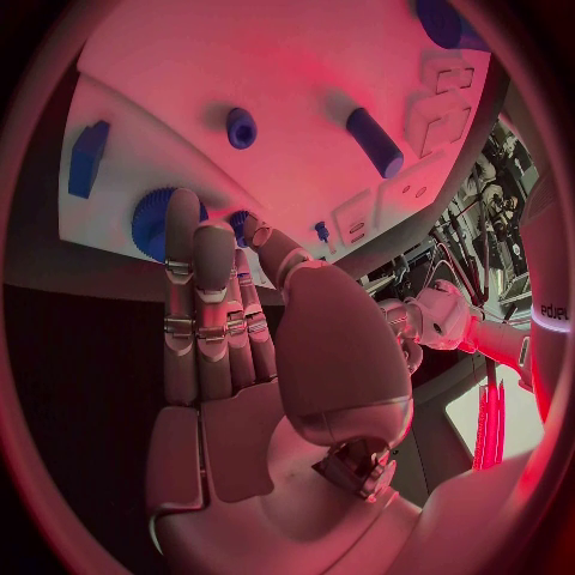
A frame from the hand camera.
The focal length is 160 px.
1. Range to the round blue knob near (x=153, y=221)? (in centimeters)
about 8.2 centimeters
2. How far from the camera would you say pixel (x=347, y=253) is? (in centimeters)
about 31.2 centimeters
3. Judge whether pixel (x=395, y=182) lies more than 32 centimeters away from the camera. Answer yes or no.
no
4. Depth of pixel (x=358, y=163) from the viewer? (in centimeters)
about 11.2 centimeters
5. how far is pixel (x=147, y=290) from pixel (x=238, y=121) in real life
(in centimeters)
about 21.5 centimeters
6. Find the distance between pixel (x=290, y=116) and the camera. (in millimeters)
about 65 millimeters
